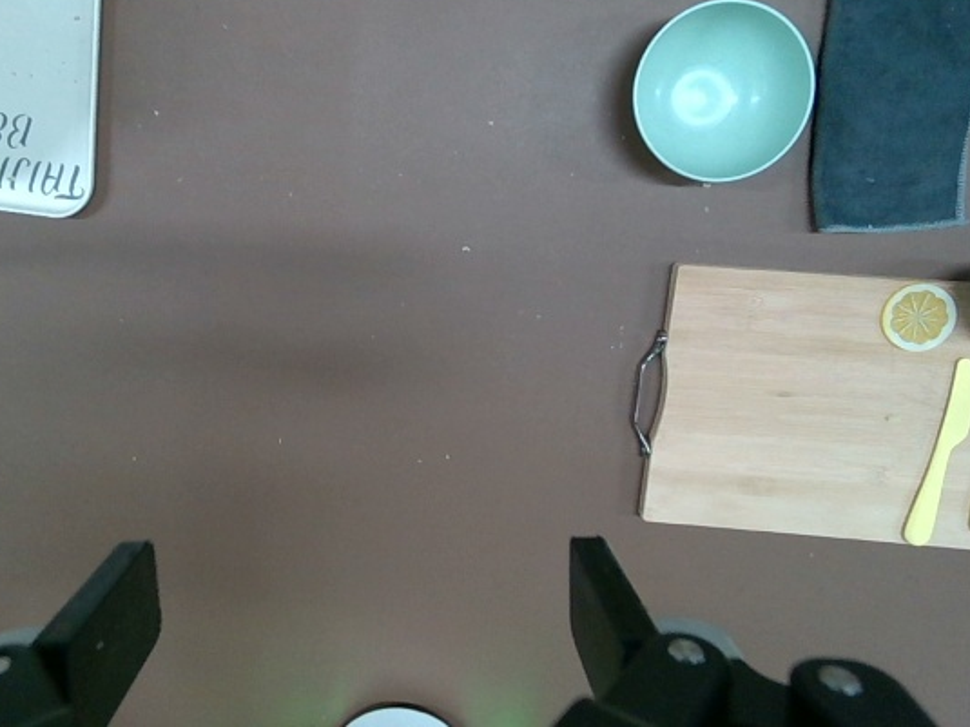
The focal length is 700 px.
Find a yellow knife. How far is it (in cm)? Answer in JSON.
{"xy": [961, 399], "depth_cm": 59.0}
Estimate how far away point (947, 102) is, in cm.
55.5
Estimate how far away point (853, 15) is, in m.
0.547
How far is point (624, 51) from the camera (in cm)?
56.9
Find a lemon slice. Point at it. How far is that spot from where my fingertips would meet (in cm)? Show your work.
Where the fingertips would meet: at (365, 550), depth ≈ 16.4 cm
Lemon slice: at (918, 319), depth ≈ 57.9 cm
Ahead = object depth − fingertip depth = 57.9 − 16.4 = 41.5 cm
Right of the fingertips ≈ 43.3 cm
Down from the fingertips ≈ -3.9 cm
Total distance = √(ahead² + right² + down²) = √(41.5² + 43.3² + (-3.9)²) = 60.1 cm
